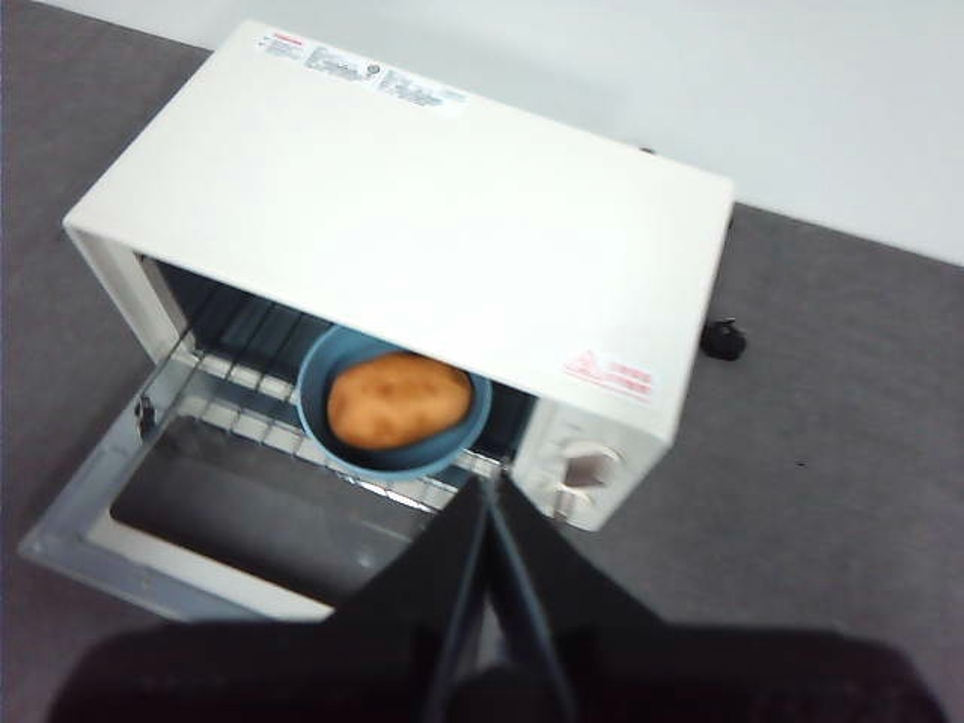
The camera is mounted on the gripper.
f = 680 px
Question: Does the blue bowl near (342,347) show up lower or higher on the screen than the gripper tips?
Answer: higher

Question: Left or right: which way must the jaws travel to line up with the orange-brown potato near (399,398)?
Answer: left

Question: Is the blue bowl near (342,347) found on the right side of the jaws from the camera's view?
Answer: no

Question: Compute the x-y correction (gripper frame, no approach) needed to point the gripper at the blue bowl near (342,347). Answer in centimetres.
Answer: left 9.4 and down 7.5

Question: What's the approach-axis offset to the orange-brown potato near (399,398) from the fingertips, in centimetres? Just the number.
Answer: 25.7

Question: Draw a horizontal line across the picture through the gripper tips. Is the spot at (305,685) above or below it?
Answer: below

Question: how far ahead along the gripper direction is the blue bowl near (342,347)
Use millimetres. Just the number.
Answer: 286

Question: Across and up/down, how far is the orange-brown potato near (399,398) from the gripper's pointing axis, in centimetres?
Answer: left 5.6 and down 9.7

